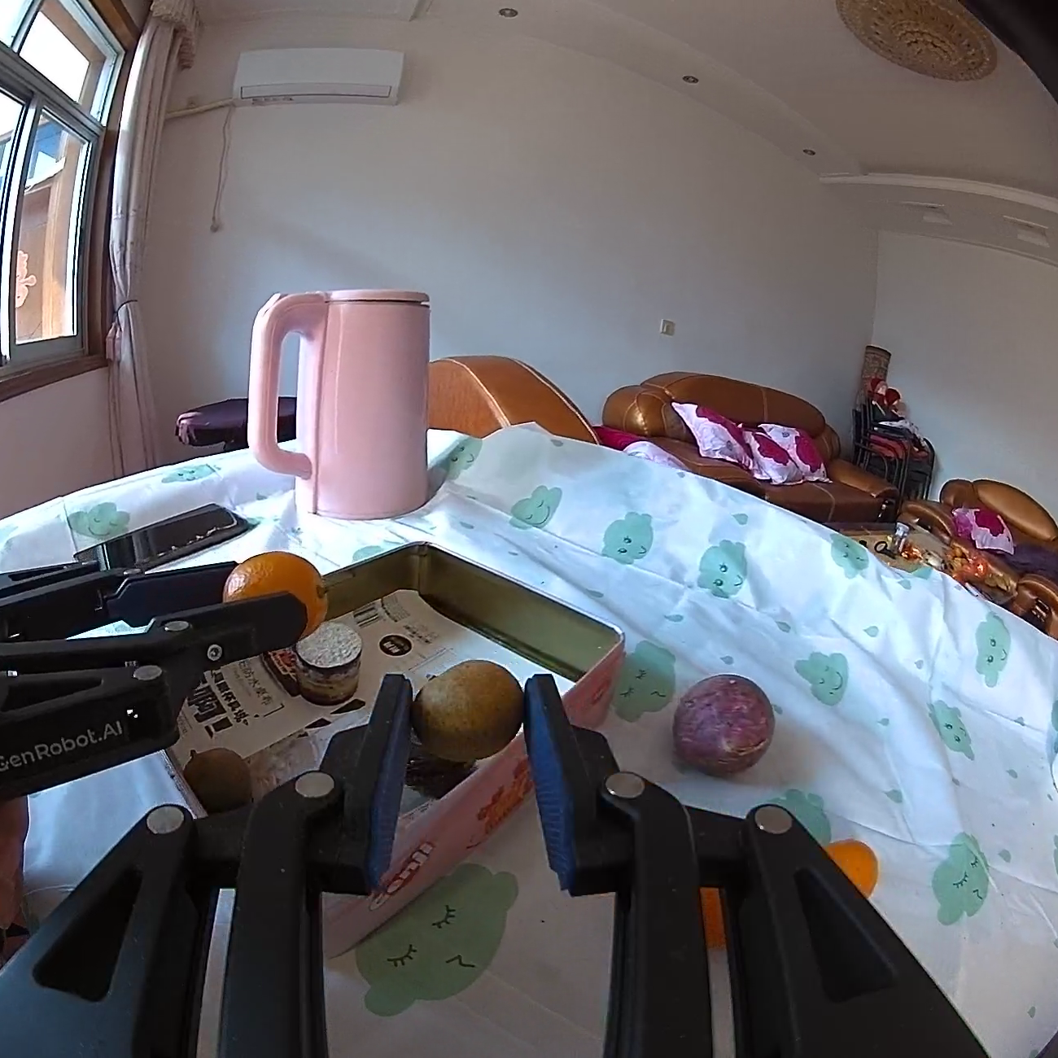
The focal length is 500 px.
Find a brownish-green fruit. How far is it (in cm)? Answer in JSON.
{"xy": [468, 710], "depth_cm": 11.0}
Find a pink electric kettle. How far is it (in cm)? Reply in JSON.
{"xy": [365, 343], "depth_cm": 40.5}
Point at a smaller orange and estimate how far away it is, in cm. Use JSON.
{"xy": [274, 570], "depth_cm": 16.8}
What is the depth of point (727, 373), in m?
2.836
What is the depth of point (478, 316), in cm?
231.5
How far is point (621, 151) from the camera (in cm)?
203.5
